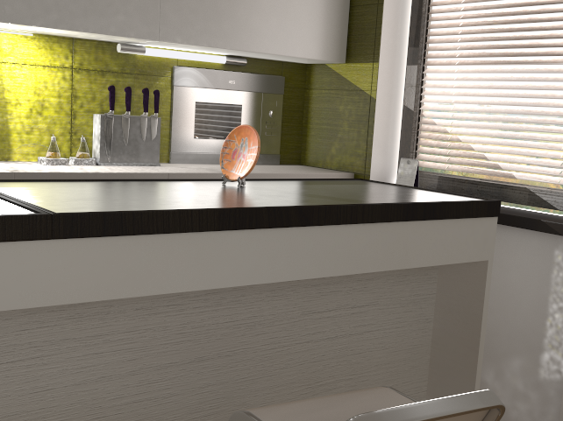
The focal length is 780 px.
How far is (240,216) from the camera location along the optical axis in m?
1.88

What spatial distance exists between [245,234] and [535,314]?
169cm

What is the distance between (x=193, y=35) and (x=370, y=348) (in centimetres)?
165

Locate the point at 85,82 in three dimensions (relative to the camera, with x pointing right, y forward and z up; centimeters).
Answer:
(-87, 350, 57)

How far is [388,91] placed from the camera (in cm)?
386

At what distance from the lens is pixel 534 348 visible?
3.12 meters

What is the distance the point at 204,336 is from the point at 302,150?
7.51 feet

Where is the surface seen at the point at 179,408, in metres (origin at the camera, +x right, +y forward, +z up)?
(-0.28, 2.10, -0.54)

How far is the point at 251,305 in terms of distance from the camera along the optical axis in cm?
220

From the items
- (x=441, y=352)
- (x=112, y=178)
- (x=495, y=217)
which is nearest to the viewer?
(x=495, y=217)

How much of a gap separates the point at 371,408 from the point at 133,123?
2167 millimetres

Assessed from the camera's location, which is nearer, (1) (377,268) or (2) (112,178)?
(1) (377,268)

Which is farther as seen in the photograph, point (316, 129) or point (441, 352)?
point (316, 129)

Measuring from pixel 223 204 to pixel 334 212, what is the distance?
0.30 m

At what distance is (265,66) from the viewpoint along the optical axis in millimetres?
4067

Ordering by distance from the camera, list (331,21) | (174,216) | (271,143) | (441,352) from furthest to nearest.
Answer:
(271,143) → (331,21) → (441,352) → (174,216)

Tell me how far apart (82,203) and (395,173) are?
2.39 meters

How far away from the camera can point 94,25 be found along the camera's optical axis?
314 cm

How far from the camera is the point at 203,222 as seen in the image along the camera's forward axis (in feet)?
5.96

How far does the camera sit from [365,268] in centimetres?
217

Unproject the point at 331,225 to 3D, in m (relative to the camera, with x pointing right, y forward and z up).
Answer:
(0.13, 2.07, -0.04)

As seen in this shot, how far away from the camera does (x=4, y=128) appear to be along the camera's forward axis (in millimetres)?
3312

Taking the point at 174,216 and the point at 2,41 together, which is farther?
the point at 2,41
